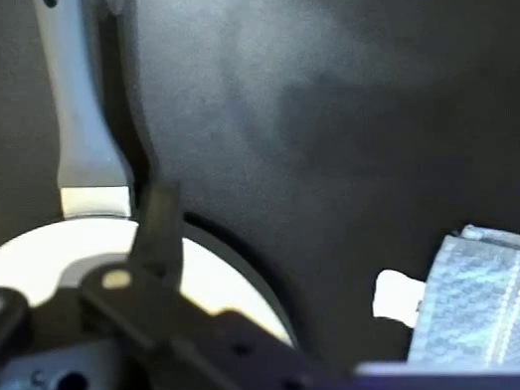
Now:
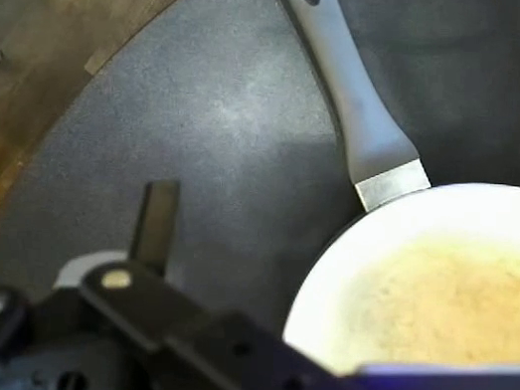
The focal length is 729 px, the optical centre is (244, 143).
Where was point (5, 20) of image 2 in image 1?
out of view
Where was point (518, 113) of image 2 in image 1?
[268, 167]
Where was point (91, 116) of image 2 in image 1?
out of view
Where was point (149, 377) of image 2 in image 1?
on the gripper
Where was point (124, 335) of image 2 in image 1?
on the gripper
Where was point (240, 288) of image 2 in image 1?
out of view
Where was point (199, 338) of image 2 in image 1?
on the gripper
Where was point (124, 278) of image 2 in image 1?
on the gripper
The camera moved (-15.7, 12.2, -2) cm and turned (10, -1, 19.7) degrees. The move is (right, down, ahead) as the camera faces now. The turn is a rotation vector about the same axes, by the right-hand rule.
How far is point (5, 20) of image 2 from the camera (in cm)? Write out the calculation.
Match in image 1: out of view, so can't triangulate
Depth by eye ~ 132.0 cm
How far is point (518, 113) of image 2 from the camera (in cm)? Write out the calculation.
Match in image 1: (268, 167)
Lens distortion: small
Without the rotation = (268, 167) rotated by (-10, 1, -19.7) degrees = (310, 282)
Shift in x = 310 - 518 = -208 px
Pixels from centre = 310 - 244 = 66 px
Depth = (focal length * move right - pixels from centre * move ahead) / shift = (729 * (-15.7) - 66 * (-2)) / (-208) = (-11445.3 - (-132)) / (-208) = -11313.3 / (-208) = 54.4 cm
